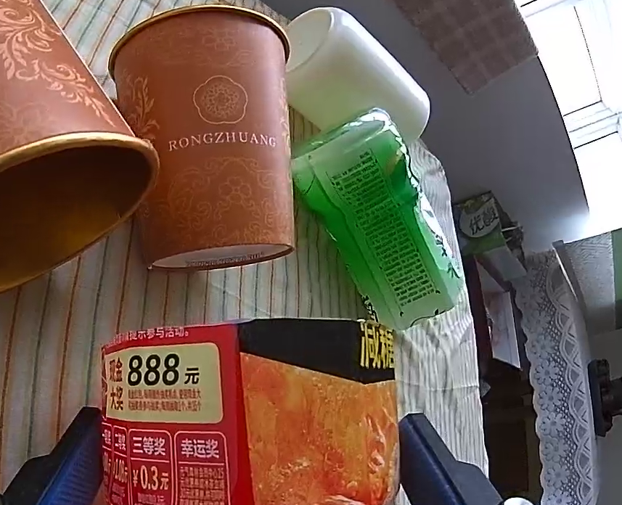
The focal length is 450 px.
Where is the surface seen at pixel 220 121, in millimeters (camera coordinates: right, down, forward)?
(-27, -41, 133)

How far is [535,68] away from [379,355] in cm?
59.0

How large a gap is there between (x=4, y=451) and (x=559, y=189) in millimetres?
954

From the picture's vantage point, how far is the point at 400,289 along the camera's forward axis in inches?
9.51

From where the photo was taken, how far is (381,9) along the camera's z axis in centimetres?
43.7

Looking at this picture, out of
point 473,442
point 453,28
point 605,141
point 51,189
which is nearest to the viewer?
point 51,189

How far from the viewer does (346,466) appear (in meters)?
0.081

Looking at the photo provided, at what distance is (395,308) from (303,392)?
16.9cm

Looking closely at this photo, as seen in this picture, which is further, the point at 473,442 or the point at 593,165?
the point at 593,165

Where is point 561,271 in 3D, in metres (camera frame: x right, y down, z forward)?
(0.654, 0.031, 1.034)

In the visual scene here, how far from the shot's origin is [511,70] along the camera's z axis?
528mm

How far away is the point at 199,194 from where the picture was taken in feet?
0.427

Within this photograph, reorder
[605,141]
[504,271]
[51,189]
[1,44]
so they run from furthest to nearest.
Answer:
[605,141]
[504,271]
[51,189]
[1,44]

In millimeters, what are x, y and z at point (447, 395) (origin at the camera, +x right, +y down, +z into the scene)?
(110, 108, 328)

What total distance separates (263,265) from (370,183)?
0.222ft

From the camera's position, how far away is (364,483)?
82 millimetres

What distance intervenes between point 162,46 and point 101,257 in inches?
2.98

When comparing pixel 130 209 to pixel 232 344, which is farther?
pixel 130 209

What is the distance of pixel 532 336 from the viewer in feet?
3.403

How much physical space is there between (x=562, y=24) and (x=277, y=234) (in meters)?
1.674

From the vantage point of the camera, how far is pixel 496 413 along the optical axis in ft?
3.937

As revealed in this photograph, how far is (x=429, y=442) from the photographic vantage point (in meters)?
0.095

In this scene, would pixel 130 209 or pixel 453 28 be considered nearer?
pixel 130 209
